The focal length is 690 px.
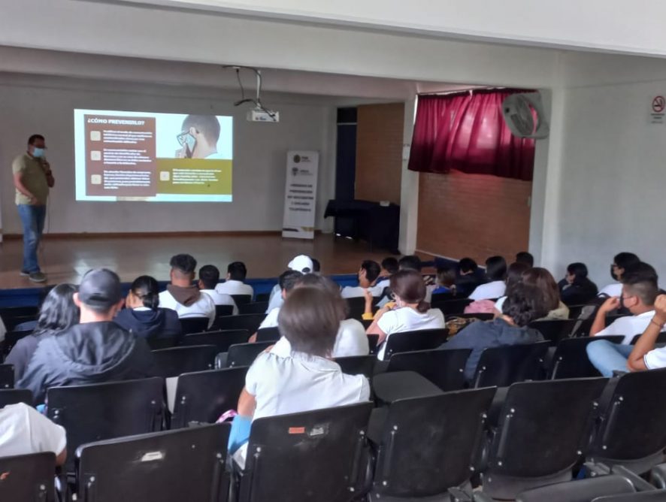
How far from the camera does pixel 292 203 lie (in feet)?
41.1

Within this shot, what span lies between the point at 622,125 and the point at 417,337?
184 inches

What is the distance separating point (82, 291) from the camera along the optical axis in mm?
2471

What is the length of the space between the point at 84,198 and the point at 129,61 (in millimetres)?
3608

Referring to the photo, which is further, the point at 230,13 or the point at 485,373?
the point at 230,13

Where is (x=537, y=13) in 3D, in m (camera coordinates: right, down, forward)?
(1.42, -1.65, 4.77)

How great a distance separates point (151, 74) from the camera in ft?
28.2

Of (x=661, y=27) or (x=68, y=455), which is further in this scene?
(x=661, y=27)

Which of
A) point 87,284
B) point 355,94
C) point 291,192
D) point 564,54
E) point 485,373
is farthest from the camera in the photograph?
point 291,192

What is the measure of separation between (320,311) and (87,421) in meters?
0.97

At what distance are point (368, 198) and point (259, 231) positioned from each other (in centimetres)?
218

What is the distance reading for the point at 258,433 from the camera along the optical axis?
6.91 ft

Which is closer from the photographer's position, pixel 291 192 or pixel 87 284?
pixel 87 284

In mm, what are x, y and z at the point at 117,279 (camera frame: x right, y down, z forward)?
(-802, 105, 2551)

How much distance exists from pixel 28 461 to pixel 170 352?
141 centimetres

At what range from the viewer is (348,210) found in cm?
1180

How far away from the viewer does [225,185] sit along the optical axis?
12.4 m

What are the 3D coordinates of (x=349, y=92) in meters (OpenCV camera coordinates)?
(0.22, -2.21, 9.51)

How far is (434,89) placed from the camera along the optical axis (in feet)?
32.5

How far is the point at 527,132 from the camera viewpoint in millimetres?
7984

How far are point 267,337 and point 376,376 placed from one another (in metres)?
1.08

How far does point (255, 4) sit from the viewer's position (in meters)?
3.97

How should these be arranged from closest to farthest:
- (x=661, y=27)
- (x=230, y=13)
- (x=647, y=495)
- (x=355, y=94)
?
(x=647, y=495), (x=230, y=13), (x=661, y=27), (x=355, y=94)
